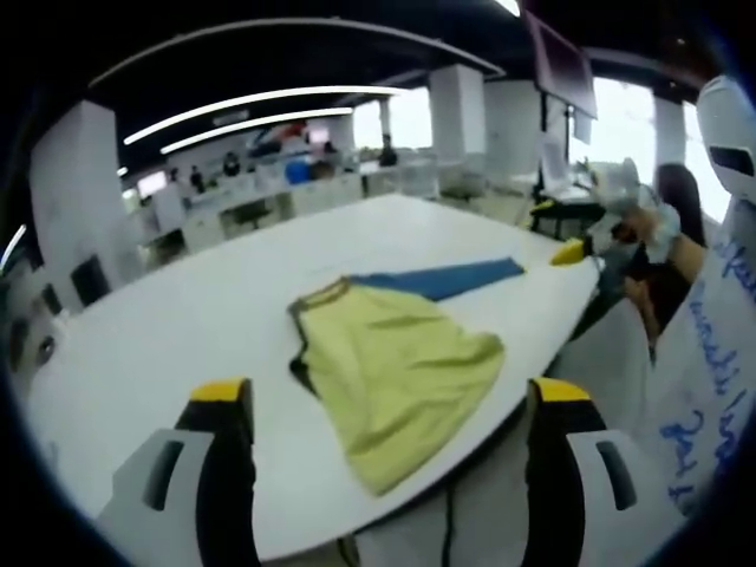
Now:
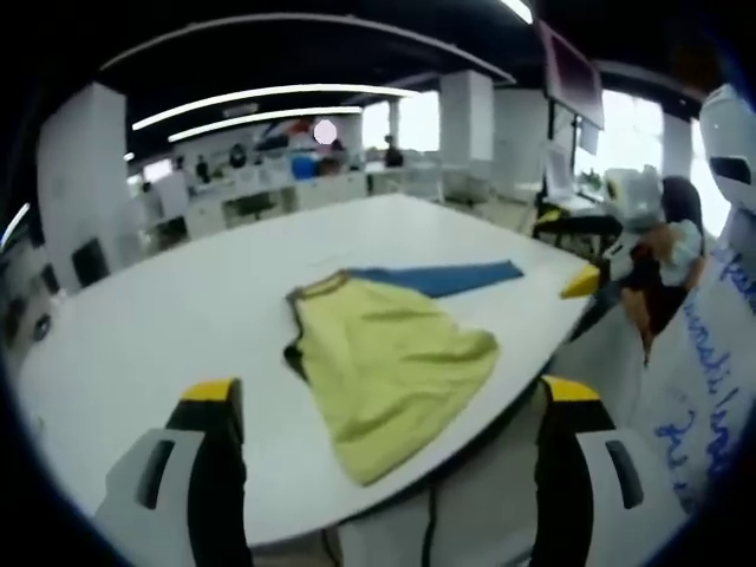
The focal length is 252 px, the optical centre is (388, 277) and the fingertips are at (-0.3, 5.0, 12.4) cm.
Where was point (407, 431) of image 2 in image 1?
[418, 439]
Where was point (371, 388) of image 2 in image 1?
[380, 397]
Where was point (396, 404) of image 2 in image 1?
[406, 412]
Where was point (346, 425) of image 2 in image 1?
[357, 437]
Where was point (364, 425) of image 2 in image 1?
[375, 436]
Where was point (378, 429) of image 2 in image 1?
[389, 439]
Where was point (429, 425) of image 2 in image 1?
[439, 432]
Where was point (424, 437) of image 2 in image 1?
[435, 444]
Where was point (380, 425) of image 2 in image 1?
[391, 435]
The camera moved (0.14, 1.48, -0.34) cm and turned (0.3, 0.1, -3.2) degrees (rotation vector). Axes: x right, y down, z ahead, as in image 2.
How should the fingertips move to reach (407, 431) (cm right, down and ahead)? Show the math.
Same point in image 1: (418, 439)
Lens distortion: too large to triangulate
Depth by eye ~ 26.4 cm
Right of the camera ~ 2.3 cm
Down from the camera ~ 18.8 cm
Offset = (right, down, depth) - fingertips = (2.3, 18.8, 26.4) - (-0.3, 5.0, 12.4) = (2.6, 13.8, 14.0) cm
Between the fingers? no
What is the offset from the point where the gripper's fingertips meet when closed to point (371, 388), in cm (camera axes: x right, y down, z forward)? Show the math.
Same point in image 1: (380, 397)
Lens distortion: too large to triangulate
Depth by eye ~ 32.5 cm
Right of the camera ~ -2.3 cm
Down from the camera ~ 15.4 cm
Offset = (right, down, depth) - fingertips = (-2.3, 15.4, 32.5) - (-0.3, 5.0, 12.4) = (-2.0, 10.4, 20.1) cm
Between the fingers? no
